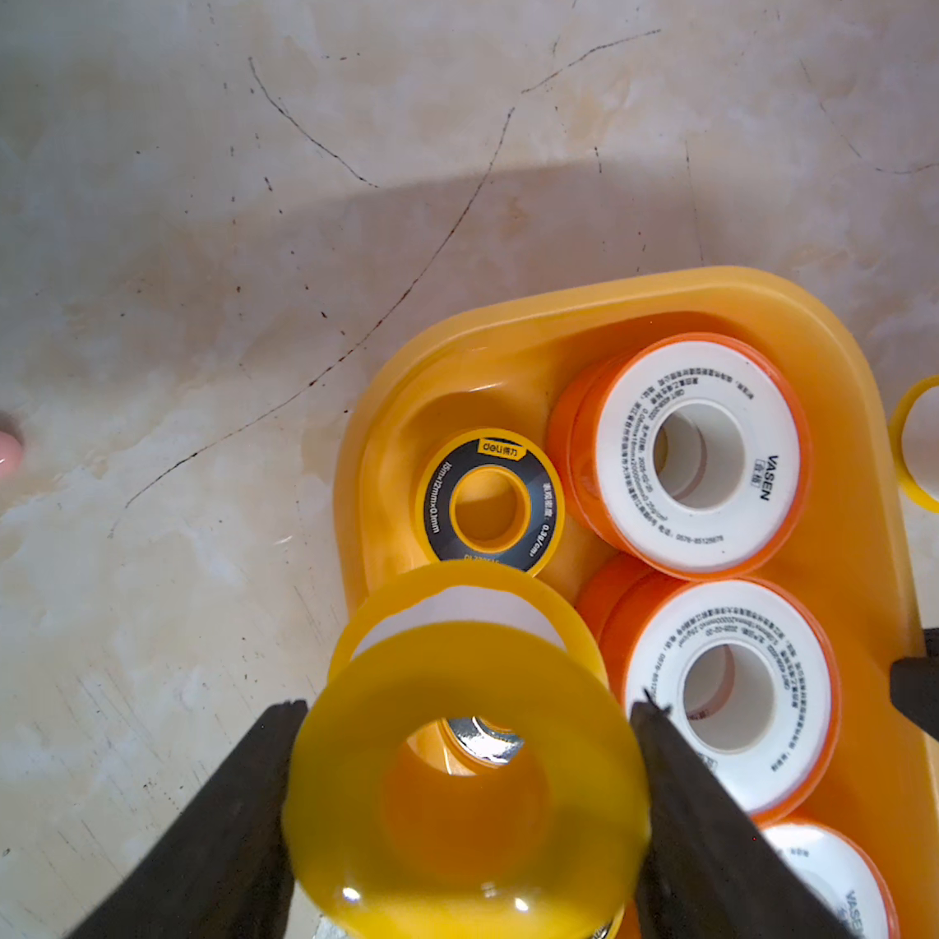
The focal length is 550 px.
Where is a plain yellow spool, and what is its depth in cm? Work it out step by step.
Position in the image: (424, 854)
Edge pixels: (289, 780), (645, 780)
Size in pixels = 645 - 289 = 356 px
Real size ≈ 5.1 cm
Depth = focal length × real size / size in pixels = 550 × 5.1 / 356 = 7.9 cm
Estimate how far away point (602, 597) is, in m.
0.196
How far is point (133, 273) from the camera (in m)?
0.192
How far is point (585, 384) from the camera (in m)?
0.189
